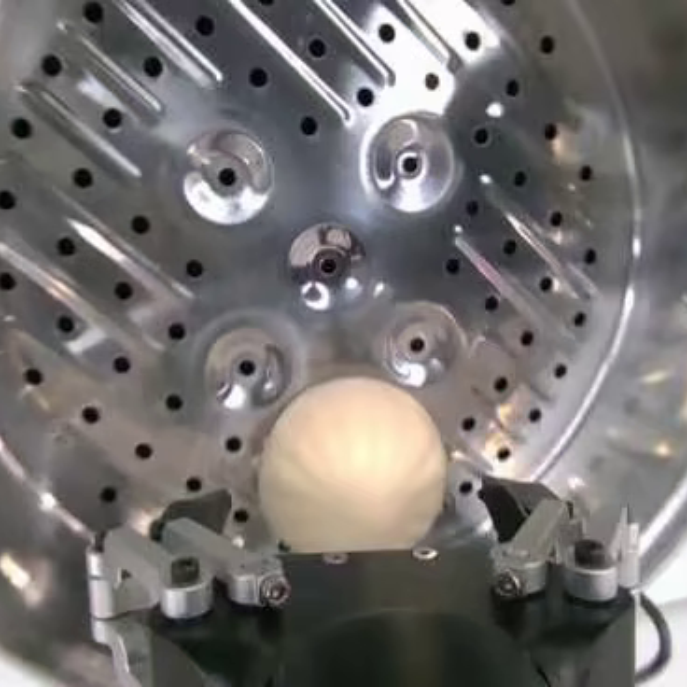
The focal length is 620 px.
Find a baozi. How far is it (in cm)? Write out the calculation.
Location: (350, 463)
Opposite edges: (262, 464), (447, 464)
Apparent size = 447 - 262 = 185 px
Actual size: about 7.7 cm
Depth = focal length * actual size / apparent size = 620 * 7.7 / 185 = 25.8 cm
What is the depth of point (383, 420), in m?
0.231
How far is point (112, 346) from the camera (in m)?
0.233
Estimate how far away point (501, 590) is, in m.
0.148
